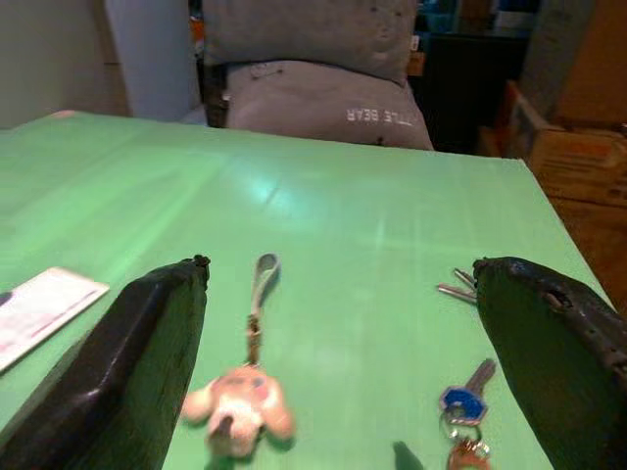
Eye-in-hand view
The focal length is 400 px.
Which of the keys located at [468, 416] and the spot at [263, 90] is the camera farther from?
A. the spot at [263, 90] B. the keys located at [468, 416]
A
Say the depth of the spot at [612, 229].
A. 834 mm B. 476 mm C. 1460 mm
A
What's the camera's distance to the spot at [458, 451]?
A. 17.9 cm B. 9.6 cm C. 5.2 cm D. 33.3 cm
A
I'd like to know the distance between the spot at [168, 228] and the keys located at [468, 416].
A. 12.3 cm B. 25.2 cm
B
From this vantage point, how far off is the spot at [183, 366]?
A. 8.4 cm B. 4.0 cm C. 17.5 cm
A
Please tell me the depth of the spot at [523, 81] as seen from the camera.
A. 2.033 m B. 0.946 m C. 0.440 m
B
